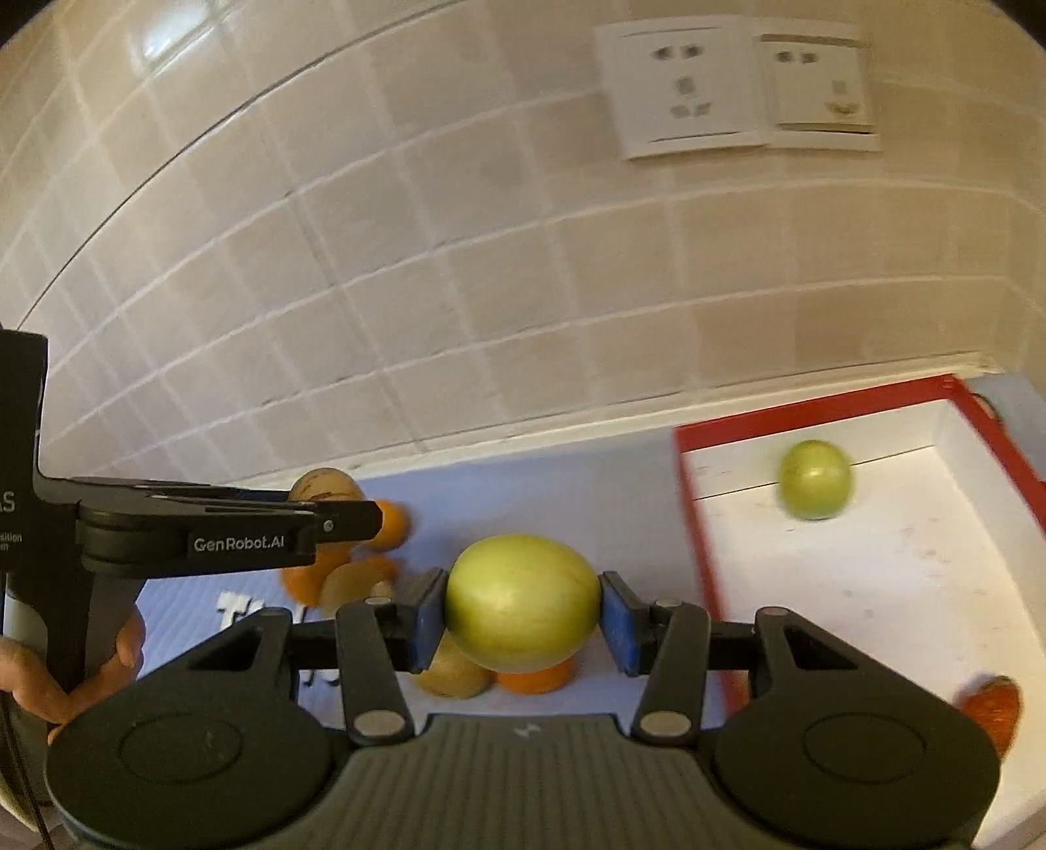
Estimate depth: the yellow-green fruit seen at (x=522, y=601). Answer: 117 millimeters
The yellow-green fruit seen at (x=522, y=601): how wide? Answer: 40 millimeters
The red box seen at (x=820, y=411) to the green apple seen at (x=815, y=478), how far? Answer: 48 millimeters
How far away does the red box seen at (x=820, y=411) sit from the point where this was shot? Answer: 269 millimeters
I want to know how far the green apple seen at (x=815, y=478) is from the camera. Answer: 252 millimeters
